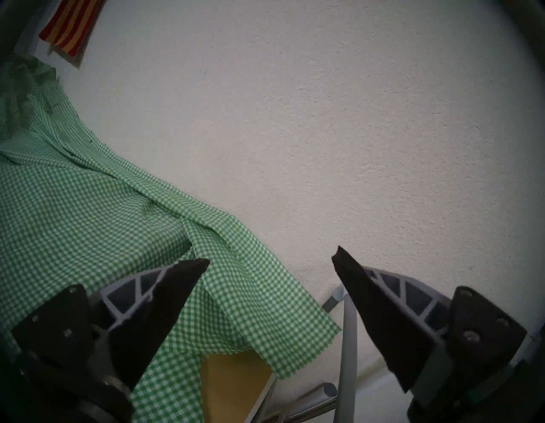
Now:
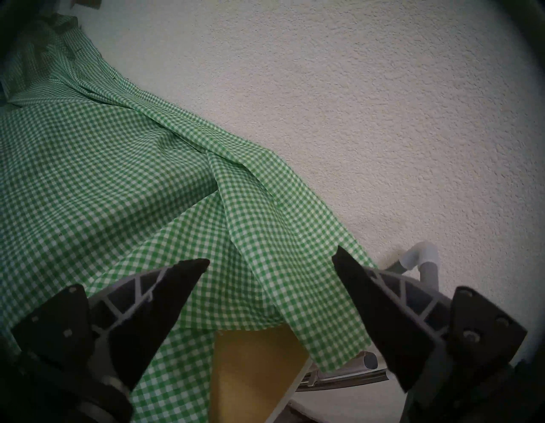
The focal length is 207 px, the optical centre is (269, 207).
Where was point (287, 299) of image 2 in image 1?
[251, 329]
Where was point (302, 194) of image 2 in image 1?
[259, 249]
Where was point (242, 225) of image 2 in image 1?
[214, 277]
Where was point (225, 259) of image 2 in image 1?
[201, 304]
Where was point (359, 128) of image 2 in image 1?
[297, 202]
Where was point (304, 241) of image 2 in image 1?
[262, 287]
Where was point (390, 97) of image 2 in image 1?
[316, 182]
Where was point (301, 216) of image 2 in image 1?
[258, 267]
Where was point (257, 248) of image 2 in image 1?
[227, 293]
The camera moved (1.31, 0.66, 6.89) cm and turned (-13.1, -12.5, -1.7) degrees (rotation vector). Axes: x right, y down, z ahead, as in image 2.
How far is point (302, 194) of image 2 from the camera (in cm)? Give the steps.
Match in image 1: (259, 249)
Lens distortion: small
With the camera's turn undone = (259, 249) rotated by (13.1, 12.5, 1.7) degrees = (304, 202)
Parallax in y = 202 - 194 = 8 px, too small to triangulate
Estimated depth ≈ 20.1 cm
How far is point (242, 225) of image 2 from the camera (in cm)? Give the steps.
Match in image 1: (214, 277)
Lens distortion: small
With the camera's turn undone = (214, 277) rotated by (13.1, 12.5, 1.7) degrees = (261, 225)
Parallax in x = 261 - 242 = 19 px
Pixels from centre = 261 - 269 = -8 px
Depth = (focal length × move right - pixels from centre × move ahead) / parallax = (207 × 1.31 - (-8) × 6.89) / 19 = (271.17 - (-55.12)) / 19 = 326.29 / 19 = 17.2 cm
